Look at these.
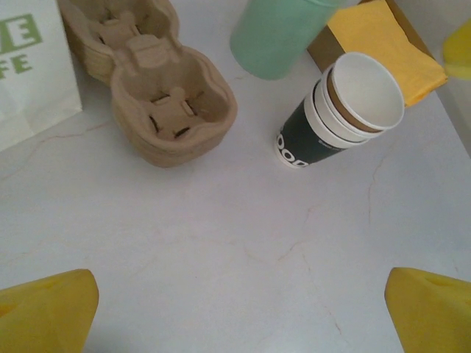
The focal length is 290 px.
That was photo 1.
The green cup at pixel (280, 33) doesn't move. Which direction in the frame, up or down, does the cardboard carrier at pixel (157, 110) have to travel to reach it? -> Up.
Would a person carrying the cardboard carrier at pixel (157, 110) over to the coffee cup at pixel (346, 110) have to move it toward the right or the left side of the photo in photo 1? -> Right.
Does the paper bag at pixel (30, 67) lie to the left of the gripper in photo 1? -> Yes.
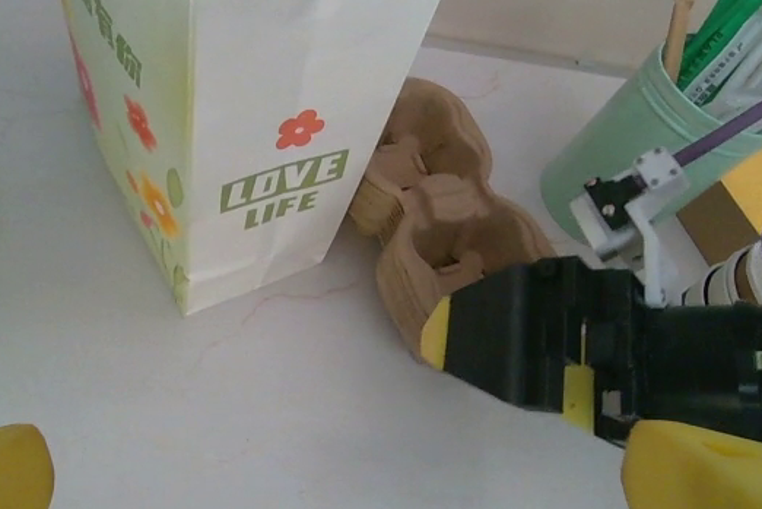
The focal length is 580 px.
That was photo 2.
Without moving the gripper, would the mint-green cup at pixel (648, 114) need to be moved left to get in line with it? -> Yes.
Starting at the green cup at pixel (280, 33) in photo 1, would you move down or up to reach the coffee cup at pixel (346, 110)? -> Down.
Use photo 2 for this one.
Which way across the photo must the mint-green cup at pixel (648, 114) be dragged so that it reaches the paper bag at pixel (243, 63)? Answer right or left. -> Left.
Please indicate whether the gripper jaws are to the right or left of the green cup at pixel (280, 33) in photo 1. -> Left.
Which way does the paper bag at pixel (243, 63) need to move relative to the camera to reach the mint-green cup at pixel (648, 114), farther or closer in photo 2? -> Farther.
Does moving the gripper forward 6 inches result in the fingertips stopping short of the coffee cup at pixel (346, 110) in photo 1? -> Yes.
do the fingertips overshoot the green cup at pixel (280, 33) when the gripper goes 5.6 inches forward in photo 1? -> No.
